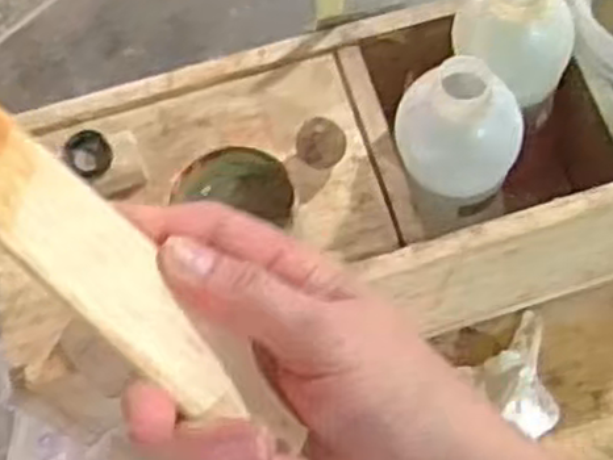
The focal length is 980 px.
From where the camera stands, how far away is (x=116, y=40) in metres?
1.595

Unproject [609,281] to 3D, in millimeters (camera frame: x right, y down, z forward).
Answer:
(243, 42, 768)

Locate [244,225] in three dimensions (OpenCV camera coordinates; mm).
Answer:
(-20, -2, 316)

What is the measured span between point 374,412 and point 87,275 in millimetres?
91

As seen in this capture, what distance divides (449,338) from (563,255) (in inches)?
5.40

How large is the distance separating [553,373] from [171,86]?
0.372m

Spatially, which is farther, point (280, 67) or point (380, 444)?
point (280, 67)

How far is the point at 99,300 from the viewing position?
281mm

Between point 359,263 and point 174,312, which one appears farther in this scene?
point 359,263

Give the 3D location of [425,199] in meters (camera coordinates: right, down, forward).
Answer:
(0.083, -0.021, 0.672)

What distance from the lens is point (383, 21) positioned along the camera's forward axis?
0.687 metres

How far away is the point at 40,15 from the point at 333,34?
3.502 feet

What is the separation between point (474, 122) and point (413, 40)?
11.8 cm

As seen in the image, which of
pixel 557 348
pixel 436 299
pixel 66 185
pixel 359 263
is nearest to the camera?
pixel 66 185

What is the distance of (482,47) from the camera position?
0.609 meters

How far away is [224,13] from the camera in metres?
1.555

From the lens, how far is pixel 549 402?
29.55 inches

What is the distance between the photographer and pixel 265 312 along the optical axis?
29.4 centimetres

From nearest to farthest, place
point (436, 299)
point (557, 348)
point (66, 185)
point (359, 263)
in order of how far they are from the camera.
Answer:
point (66, 185) < point (359, 263) < point (436, 299) < point (557, 348)

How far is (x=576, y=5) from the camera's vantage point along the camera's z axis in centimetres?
63.8

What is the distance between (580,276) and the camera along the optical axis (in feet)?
2.433

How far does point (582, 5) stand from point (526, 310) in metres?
0.260
